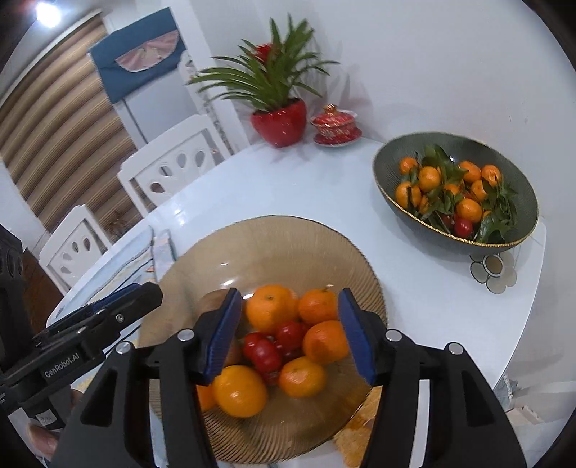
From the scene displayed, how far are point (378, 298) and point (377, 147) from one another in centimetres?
41.2

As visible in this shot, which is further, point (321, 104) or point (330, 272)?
point (321, 104)

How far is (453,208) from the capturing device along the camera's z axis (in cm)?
24.2

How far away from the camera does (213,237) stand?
28.2 centimetres

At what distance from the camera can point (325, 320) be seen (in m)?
0.200

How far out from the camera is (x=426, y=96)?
29.6cm

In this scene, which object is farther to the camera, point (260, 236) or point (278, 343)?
point (260, 236)

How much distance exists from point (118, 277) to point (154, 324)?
0.851 ft

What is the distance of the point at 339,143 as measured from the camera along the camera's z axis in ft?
1.526

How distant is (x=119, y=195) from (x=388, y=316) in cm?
198.4

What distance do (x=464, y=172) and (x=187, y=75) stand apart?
907 mm

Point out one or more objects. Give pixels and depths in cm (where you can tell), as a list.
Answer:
- ribbed amber glass bowl [288, 238]
- red lidded cup [335, 124]: 43.3 cm
- red potted plant [279, 122]: 50.0 cm
- tomato [463, 227]: 22.5 cm
- flower coaster [493, 272]

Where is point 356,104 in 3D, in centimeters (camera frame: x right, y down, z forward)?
(16.5, -32.5, 45.5)

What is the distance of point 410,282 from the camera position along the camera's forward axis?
237 millimetres

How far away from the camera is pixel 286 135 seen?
0.536 m

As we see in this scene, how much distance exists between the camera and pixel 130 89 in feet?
2.200

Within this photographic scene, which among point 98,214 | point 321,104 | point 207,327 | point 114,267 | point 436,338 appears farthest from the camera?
point 98,214

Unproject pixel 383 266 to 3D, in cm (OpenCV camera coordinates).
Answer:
(12.1, 3.7, 26.3)
